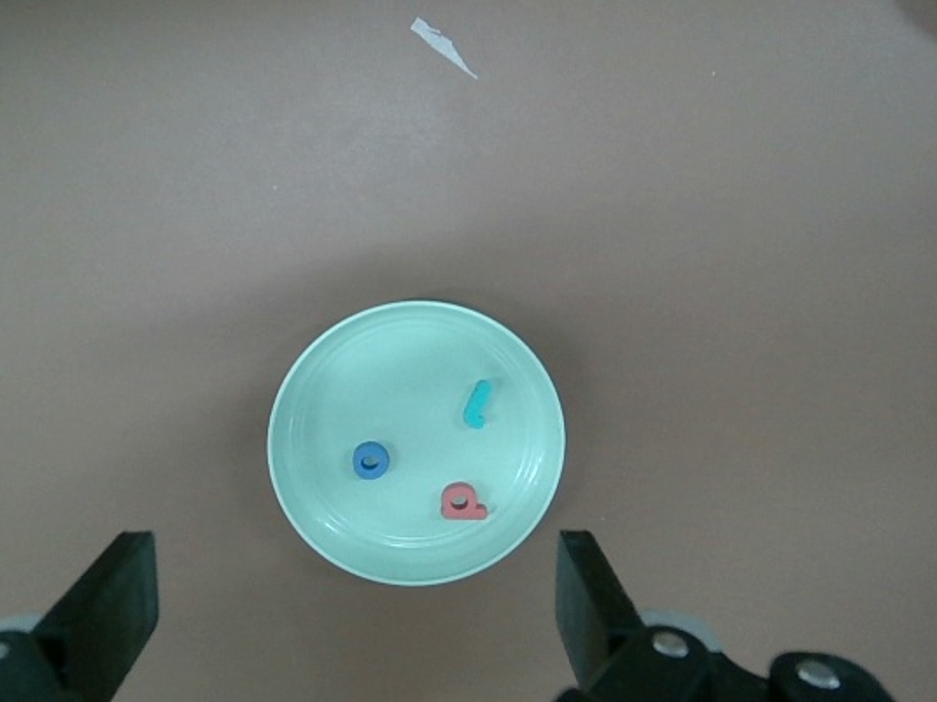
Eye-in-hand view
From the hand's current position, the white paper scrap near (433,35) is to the right.
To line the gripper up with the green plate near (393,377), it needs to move 4 mm right.
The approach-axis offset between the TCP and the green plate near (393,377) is 301 mm.
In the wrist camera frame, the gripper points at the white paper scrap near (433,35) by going up.
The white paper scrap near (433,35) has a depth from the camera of 446 mm.
